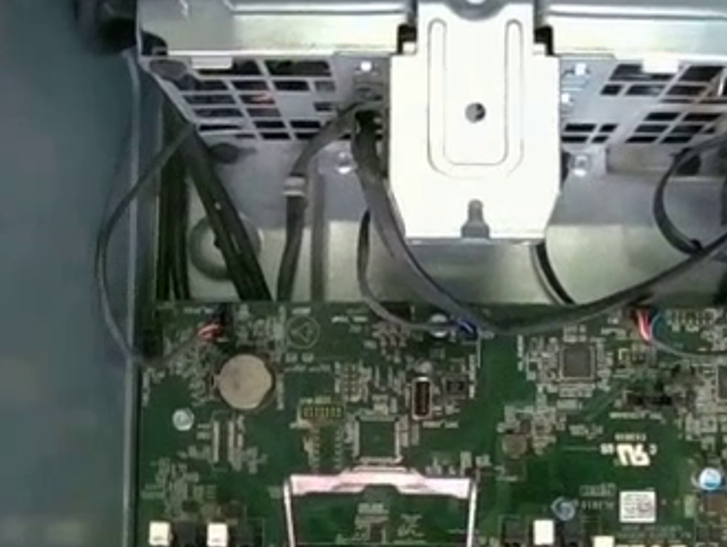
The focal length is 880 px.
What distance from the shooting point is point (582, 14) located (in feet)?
0.839

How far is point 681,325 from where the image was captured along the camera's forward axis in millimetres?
321

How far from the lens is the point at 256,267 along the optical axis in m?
0.343

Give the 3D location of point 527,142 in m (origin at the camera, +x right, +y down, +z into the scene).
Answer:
(0.047, -0.037, 0.250)

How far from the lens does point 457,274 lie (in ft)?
1.119

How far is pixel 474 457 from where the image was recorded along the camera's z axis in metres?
0.317

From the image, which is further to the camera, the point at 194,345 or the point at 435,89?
the point at 194,345

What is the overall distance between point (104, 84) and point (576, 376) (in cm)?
19.4

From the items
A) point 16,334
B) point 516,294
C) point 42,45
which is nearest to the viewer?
point 16,334

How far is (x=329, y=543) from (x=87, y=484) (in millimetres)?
90

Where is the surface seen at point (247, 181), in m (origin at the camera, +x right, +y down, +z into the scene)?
(-0.046, -0.036, 0.355)

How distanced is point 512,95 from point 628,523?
0.535 feet

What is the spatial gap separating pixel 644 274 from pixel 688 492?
3.34 inches

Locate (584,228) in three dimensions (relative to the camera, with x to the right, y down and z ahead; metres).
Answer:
(0.087, -0.017, 0.341)

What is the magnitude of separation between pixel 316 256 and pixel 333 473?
8.5cm

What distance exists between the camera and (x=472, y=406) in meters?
0.320

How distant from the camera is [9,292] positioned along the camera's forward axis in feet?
0.715

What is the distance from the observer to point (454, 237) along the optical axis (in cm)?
24.9

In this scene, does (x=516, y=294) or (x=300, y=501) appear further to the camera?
(x=516, y=294)

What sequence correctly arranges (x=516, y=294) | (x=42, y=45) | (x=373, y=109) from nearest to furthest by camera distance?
1. (x=42, y=45)
2. (x=373, y=109)
3. (x=516, y=294)

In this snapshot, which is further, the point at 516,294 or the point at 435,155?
the point at 516,294

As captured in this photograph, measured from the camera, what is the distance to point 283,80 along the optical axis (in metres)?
0.281

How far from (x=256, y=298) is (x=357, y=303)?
4.1 cm
